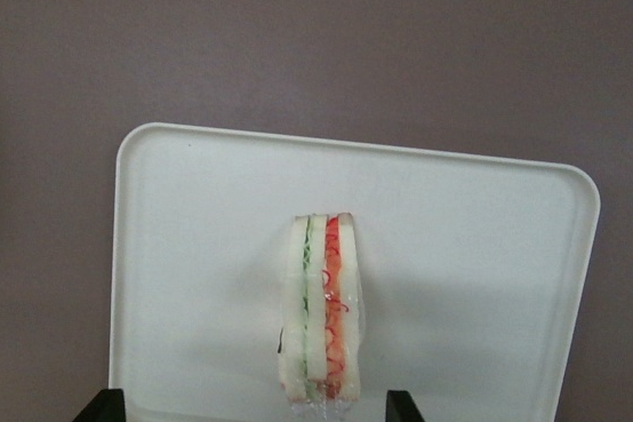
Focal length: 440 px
Q1. Which of the two, the sandwich seen at (321, 311) or the tray seen at (209, 225), is physically smaller?
A1. The sandwich.

Q2. To place the sandwich seen at (321, 311) at the tray seen at (209, 225), would a person move it down or up in the picture?
A2. Up.

Q3. Taking the tray seen at (209, 225) as the fixed target, in which direction, right or left, must the sandwich seen at (321, 311) travel within the frame?
A3. Left.

